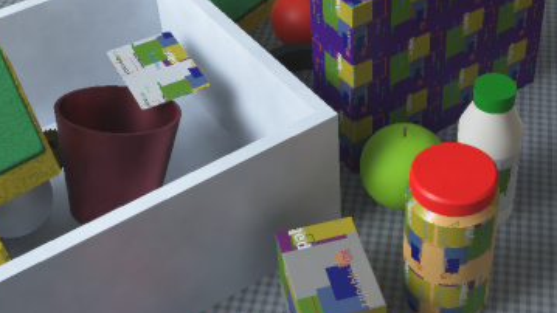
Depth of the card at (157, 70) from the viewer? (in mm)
746mm.
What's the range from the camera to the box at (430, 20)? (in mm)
710mm.
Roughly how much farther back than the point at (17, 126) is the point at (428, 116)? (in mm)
141mm.
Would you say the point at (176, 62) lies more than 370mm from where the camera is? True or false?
True.
